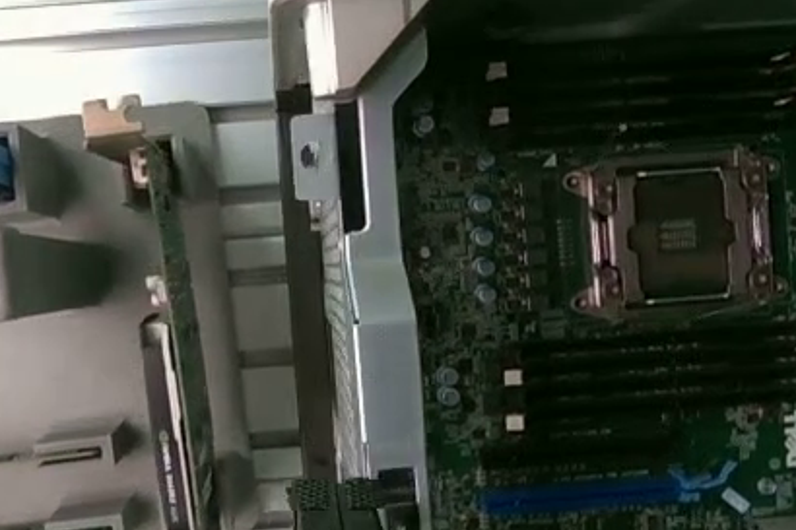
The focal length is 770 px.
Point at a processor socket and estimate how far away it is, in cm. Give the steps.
Position in the image: (680, 241)
Endpoints: (588, 240), (770, 227)
Span in pixels = sqrt((770 - 588)^2 + (240 - 227)^2) = 182 px
Real span ≈ 8.6 cm
Distance from the camera = focal length * real span / span in pixels = 770 * 8.6 / 182 = 36.4 cm
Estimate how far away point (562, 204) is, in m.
0.353
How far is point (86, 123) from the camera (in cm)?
24.5
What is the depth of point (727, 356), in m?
0.353
